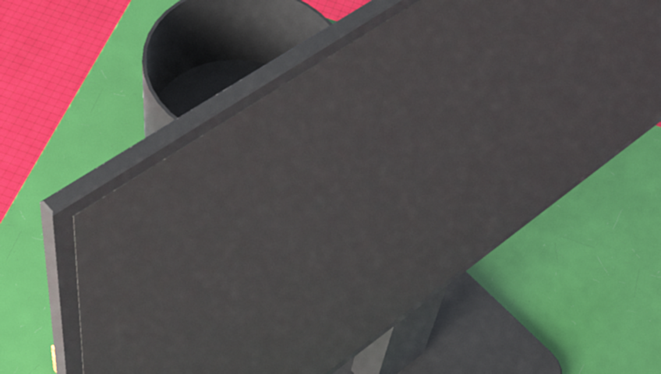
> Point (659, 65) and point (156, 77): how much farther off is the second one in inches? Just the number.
8.8
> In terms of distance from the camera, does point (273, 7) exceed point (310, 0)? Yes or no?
no
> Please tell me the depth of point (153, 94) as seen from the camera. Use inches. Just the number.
42.8
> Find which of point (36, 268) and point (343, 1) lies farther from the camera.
point (343, 1)
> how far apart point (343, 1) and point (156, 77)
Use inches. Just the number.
49.2
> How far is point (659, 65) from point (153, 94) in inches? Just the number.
15.4
